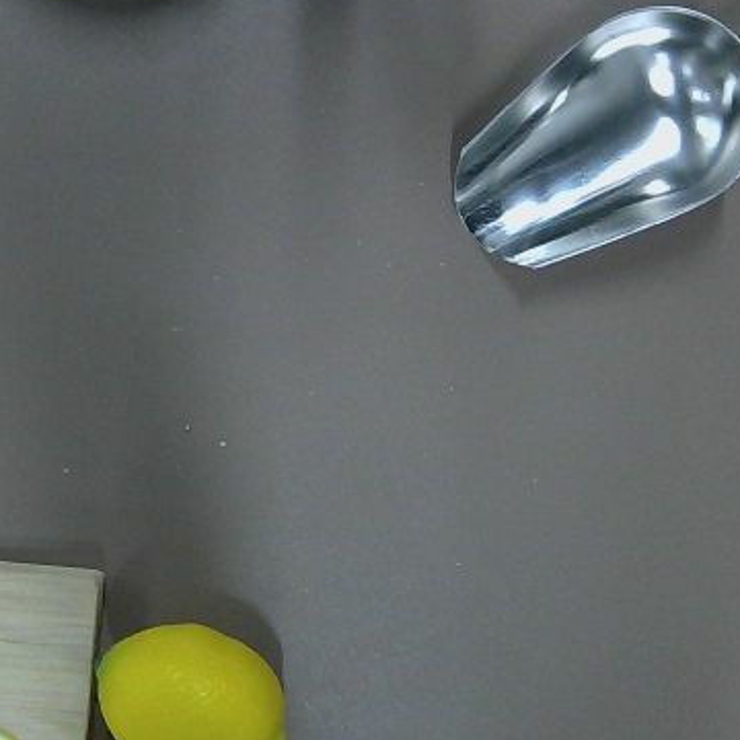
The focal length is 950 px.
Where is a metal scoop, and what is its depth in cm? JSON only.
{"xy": [636, 128], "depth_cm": 46.3}
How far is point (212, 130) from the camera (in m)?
0.485
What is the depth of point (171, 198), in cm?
48.3
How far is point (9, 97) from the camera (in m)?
0.485
